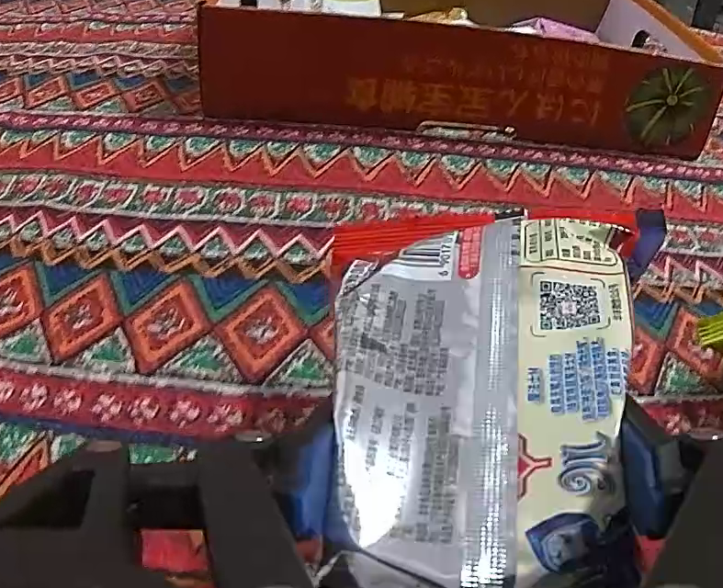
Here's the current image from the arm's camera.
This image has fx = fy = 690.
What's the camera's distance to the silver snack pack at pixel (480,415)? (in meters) 0.129 m, roughly.
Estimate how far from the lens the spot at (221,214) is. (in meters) It's 0.313 m away.
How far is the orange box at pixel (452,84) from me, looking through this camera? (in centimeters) Looks like 37.5 cm.
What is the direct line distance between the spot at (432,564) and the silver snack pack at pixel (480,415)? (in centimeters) Around 3.1 cm.
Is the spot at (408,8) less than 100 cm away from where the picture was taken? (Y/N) Y
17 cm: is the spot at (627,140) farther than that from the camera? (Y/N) Y
